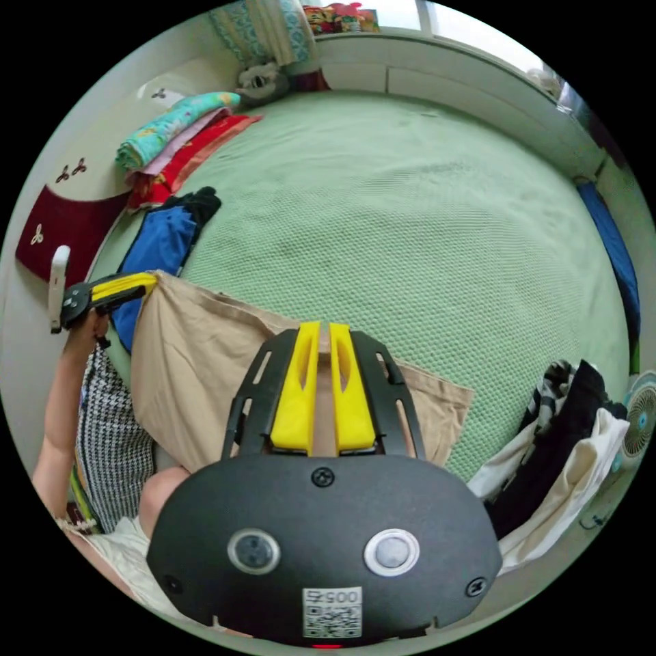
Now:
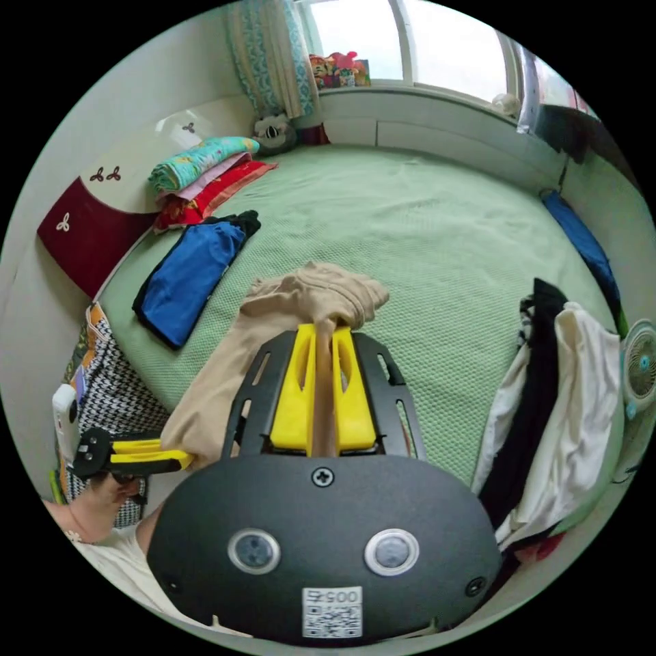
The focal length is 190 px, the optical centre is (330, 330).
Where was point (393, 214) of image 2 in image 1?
[398, 183]
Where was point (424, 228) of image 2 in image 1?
[441, 208]
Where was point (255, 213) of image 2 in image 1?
[213, 190]
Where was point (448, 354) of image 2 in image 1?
[436, 424]
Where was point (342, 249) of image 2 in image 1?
[315, 240]
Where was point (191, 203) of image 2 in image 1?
[158, 177]
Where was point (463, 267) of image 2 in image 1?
[489, 281]
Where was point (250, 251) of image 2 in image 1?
[205, 243]
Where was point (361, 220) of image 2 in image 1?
[351, 191]
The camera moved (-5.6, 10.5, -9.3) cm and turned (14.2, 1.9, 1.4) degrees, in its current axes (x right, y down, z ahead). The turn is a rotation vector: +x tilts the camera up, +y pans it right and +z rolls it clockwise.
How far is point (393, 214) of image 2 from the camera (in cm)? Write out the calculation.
In image 1: (398, 183)
Lens distortion: too large to triangulate
Estimated depth ≈ 41.5 cm
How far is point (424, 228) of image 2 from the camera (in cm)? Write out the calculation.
In image 1: (441, 208)
Lens distortion: too large to triangulate
Estimated depth ≈ 37.7 cm
